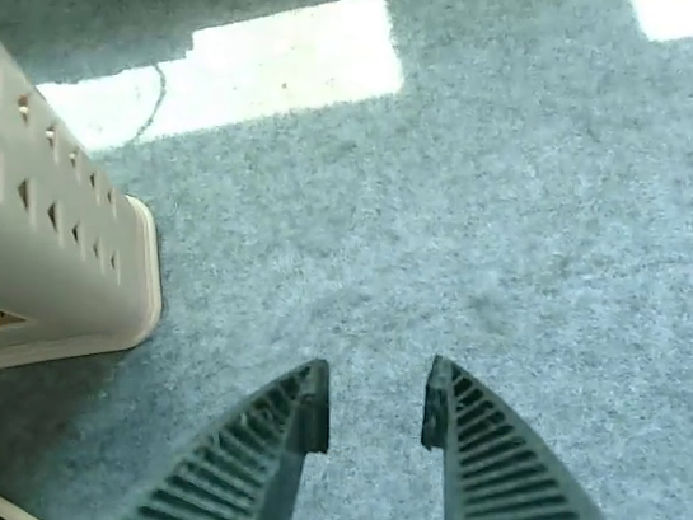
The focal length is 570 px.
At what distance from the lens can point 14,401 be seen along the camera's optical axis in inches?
9.80

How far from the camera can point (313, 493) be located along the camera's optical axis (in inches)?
8.75

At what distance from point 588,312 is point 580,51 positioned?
15.0cm

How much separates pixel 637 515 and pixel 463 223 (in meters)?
0.138

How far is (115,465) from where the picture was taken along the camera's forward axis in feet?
0.767

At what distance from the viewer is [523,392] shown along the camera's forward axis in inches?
9.12

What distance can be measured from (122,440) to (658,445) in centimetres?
21.3

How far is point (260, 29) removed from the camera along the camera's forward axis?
0.333 m

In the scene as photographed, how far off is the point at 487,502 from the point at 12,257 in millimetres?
147

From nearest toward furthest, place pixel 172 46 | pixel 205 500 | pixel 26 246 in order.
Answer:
pixel 205 500 < pixel 26 246 < pixel 172 46

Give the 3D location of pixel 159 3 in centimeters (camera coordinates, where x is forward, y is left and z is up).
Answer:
(34.8, 11.1, 15.2)

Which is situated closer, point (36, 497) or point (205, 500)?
point (205, 500)

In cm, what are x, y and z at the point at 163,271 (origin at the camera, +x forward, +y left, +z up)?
(27.0, 8.5, -0.5)

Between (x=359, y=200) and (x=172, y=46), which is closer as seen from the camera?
(x=359, y=200)

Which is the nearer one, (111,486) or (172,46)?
(111,486)

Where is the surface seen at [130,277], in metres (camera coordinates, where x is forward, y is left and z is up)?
(0.240, 0.089, -0.007)

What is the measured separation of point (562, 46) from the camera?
0.310 m

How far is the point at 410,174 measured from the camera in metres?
0.282

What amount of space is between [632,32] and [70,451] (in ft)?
1.127

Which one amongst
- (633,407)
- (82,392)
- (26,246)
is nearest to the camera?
(26,246)

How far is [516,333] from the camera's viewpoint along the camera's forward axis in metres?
0.243

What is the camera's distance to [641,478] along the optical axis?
0.702 ft

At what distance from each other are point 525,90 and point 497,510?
0.257m
